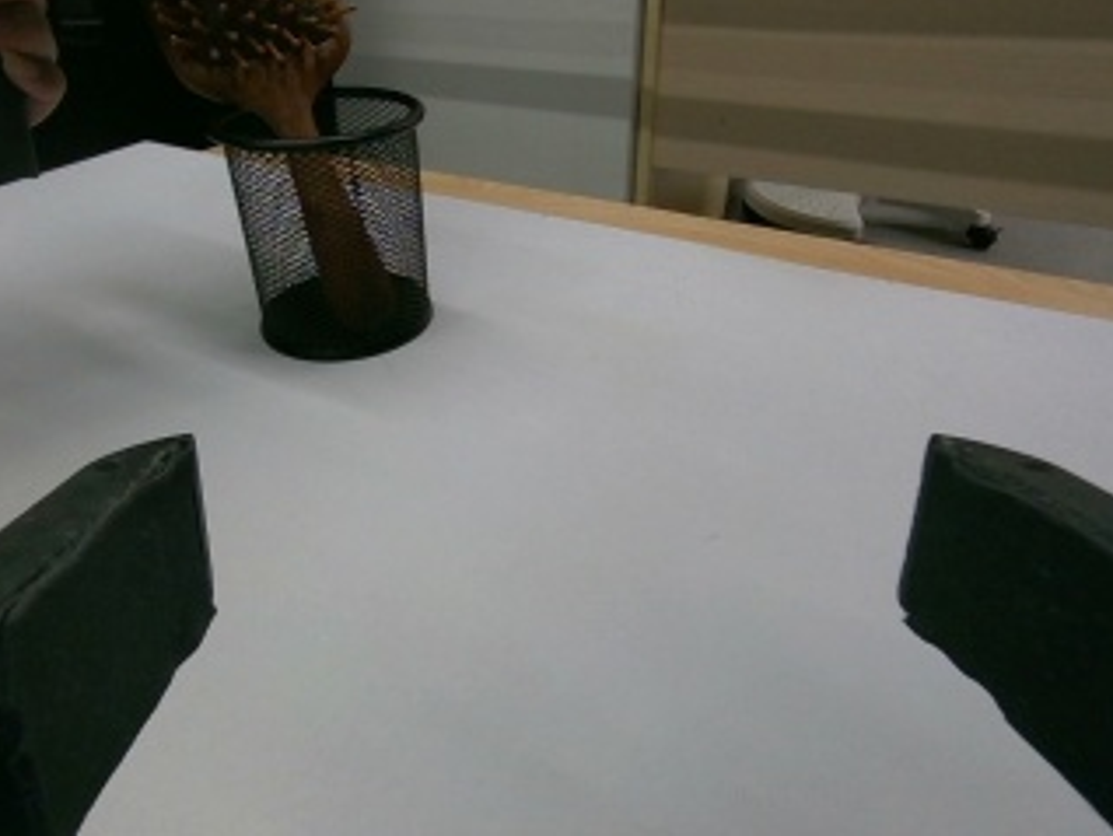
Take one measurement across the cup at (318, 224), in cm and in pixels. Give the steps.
Real size ≈ 7.6 cm
Edges: (244, 228), (422, 219)
Size in the image = √((422 − 244)² + (228 − 219)²) = 178 px
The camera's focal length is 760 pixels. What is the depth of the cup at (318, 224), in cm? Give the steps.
Distance = focal length × real size ÷ size in the image = 760 × 7.6 ÷ 178 = 32.4 cm
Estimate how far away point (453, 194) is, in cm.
57.9
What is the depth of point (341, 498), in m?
0.265
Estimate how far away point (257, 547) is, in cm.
24.7
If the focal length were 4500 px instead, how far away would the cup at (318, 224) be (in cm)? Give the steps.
Distance = focal length × real size ÷ size in the image = 4500 × 7.6 ÷ 178 = 192.1 cm
